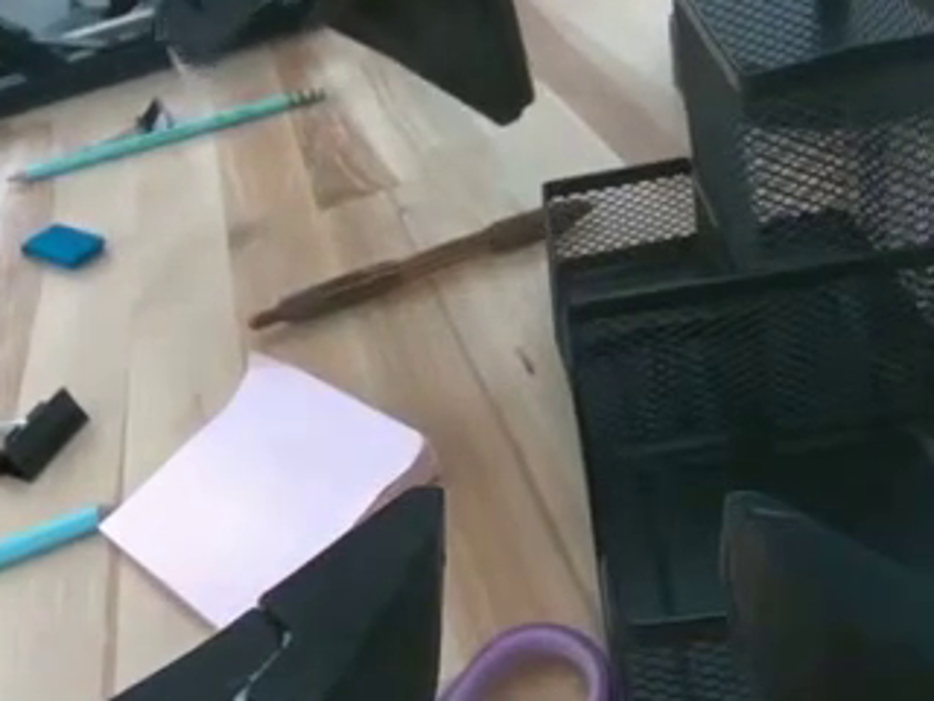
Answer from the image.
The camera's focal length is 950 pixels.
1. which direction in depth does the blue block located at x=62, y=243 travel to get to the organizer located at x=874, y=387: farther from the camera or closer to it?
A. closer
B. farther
A
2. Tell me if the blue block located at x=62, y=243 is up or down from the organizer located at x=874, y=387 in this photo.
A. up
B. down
A
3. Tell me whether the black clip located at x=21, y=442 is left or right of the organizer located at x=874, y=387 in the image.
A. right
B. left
B
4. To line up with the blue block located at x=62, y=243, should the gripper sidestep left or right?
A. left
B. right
A
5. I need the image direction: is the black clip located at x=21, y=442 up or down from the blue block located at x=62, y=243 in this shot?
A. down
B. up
A
